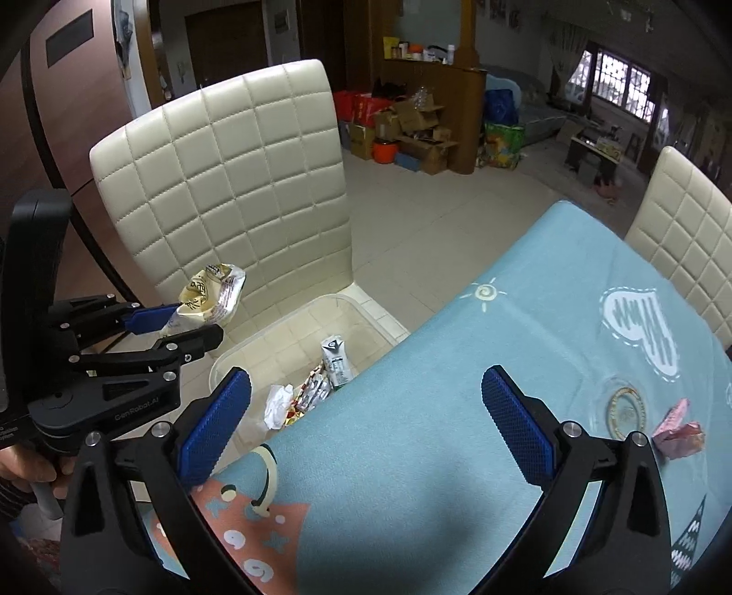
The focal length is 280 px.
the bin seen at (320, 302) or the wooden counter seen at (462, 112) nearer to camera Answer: the bin
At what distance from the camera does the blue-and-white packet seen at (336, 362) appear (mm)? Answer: 462 millimeters
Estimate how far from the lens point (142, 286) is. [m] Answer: 1.086 meters
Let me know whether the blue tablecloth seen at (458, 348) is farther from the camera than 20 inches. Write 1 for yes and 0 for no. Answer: 0
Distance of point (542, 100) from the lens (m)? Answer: 3.250 meters
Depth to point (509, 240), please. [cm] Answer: 147.4 centimeters
